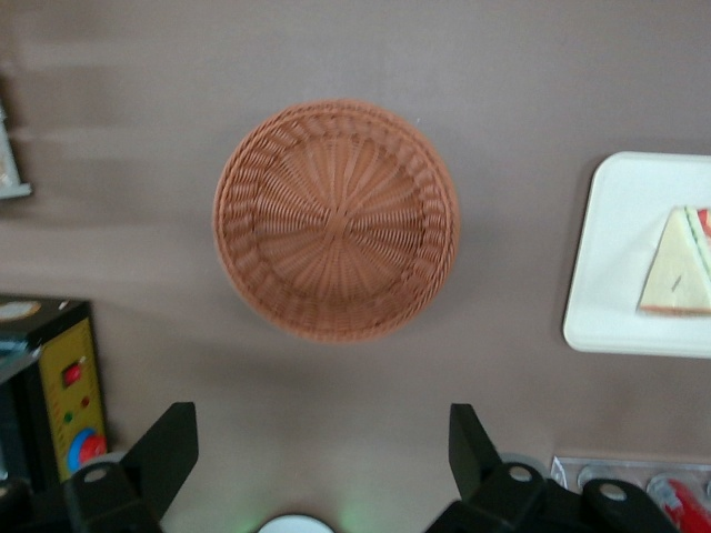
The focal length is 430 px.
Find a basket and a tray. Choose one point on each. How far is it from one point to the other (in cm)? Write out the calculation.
Basket: at (337, 220), depth ≈ 55.4 cm
Tray: at (617, 255), depth ≈ 56.3 cm
Gap across the image ≈ 37.0 cm
Depth gap = 56.3 - 55.4 = 0.9 cm
Distance = √(gap across the image² + depth gap²) = √(37.0² + 0.9²) = 37.0 cm
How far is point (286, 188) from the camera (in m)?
0.55
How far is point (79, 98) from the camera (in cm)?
53.0
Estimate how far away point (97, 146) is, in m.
0.55
